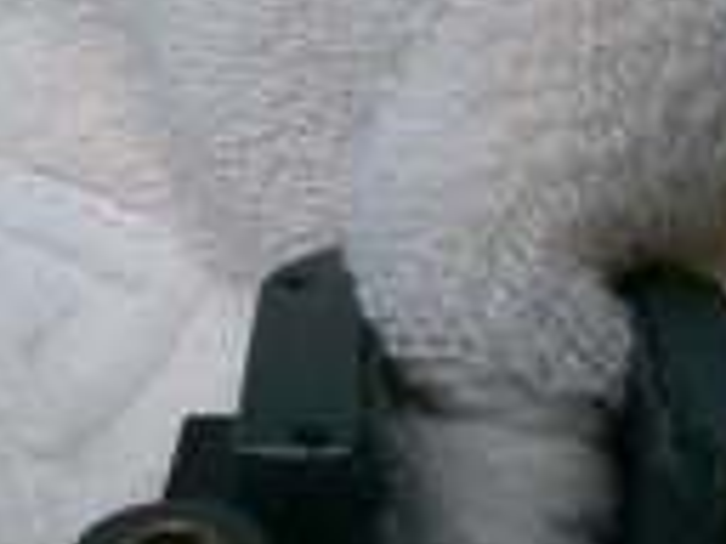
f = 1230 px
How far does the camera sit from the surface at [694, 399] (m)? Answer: Looks like 0.080 m.
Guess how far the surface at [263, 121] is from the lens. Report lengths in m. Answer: The surface at [263, 121] sits about 0.125 m away.
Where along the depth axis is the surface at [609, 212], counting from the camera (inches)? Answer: 3.7 in, roughly.
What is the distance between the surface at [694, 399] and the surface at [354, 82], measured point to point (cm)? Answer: Looks like 5.1 cm.
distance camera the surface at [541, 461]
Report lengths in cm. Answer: About 9.1 cm.
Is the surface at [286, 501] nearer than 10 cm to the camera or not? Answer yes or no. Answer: Yes
